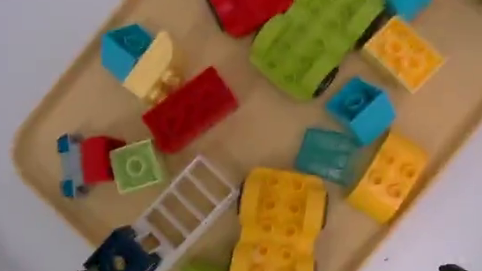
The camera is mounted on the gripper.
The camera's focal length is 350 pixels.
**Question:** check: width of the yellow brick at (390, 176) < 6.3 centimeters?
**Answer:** Yes

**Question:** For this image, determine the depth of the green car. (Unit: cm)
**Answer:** 24.6 centimeters

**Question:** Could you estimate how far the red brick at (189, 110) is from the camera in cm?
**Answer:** 25.3 centimeters

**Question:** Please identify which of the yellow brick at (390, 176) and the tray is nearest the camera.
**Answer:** The yellow brick

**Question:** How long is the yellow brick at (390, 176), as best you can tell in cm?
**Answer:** 6.1 centimeters

